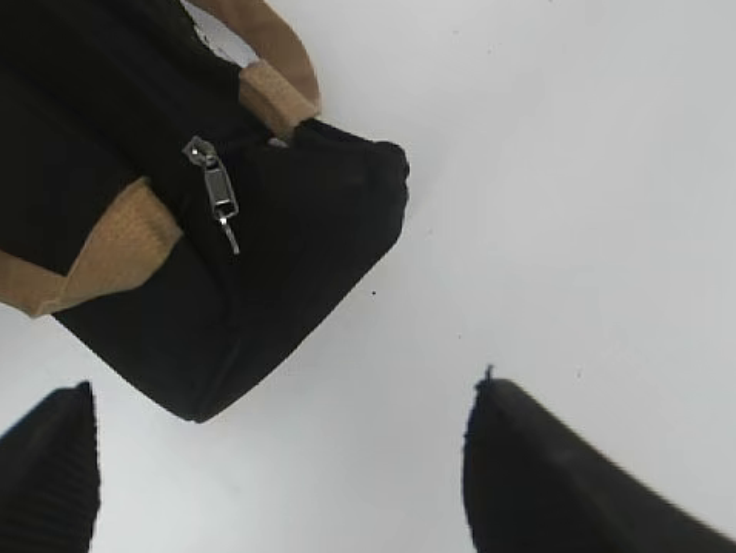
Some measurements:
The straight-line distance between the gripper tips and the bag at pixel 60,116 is 19 cm.
